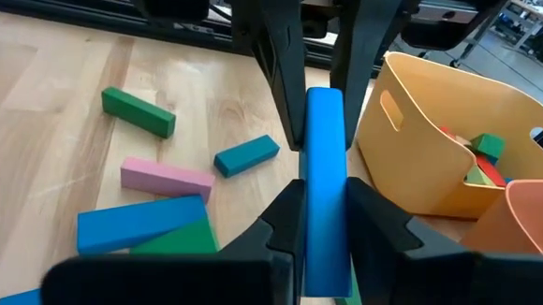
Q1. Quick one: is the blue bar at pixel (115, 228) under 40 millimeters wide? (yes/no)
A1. Yes.

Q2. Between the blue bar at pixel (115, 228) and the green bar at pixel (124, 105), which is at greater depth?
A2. The green bar.

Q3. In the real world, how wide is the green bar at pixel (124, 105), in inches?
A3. 1.1 inches.

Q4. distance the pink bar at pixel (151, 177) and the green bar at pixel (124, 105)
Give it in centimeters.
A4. 9.8 centimeters.

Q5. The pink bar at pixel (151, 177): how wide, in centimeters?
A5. 2.6 centimeters.

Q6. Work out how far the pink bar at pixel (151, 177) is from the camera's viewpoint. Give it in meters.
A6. 0.249 meters.

